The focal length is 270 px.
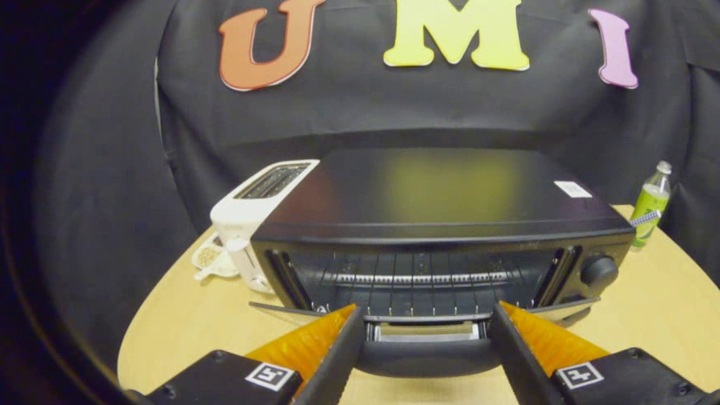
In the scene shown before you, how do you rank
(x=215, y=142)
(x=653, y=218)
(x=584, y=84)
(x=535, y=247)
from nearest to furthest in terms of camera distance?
(x=535, y=247)
(x=653, y=218)
(x=584, y=84)
(x=215, y=142)

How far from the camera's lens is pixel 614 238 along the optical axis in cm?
13.5

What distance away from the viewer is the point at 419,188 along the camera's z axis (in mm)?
237

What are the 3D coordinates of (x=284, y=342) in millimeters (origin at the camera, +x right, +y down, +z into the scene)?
(-39, 71, 103)

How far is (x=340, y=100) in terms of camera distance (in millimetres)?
583

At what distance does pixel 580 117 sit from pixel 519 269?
556 mm

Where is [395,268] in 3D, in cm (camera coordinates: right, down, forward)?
(4.2, 9.5, 32.6)

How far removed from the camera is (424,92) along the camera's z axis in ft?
1.788

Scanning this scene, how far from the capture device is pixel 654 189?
240 mm

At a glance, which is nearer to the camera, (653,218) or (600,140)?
(653,218)

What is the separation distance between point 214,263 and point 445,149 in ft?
1.512

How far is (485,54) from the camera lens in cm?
48.1

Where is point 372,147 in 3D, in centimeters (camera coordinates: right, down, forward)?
(2.5, -14.6, 61.0)

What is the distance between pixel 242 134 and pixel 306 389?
0.717 m

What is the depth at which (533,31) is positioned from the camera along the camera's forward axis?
42.8 centimetres

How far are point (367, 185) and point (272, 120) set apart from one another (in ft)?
1.621

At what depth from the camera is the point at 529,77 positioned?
0.476m

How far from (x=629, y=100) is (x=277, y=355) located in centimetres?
94.0

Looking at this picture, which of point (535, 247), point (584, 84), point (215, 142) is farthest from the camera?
point (215, 142)

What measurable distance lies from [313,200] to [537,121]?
57.7 centimetres

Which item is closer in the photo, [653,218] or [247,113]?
[653,218]

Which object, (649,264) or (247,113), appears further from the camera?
(247,113)

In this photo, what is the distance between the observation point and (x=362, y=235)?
0.179 meters
